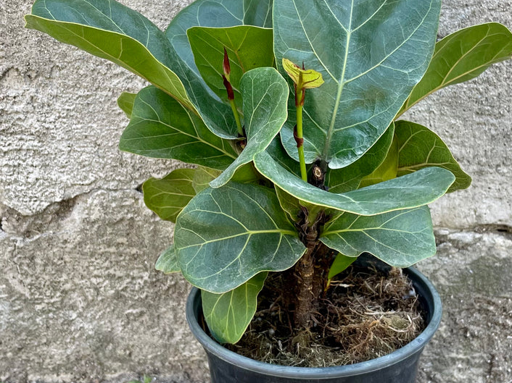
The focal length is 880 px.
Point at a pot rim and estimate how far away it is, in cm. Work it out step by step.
Pixel: (326, 369)
Endpoints: (206, 350), (432, 334)
Span in pixels = √((432 - 206)² + (350 - 334)²) = 227 px
Actual span ≈ 22.2 cm
Distance = focal length × actual span / span in pixels = 880 × 22.2 / 227 = 86.1 cm
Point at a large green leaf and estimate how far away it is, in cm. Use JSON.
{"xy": [353, 40], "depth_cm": 83.9}
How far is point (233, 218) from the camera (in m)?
0.799
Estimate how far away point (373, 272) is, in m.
0.990
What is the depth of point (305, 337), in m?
0.897
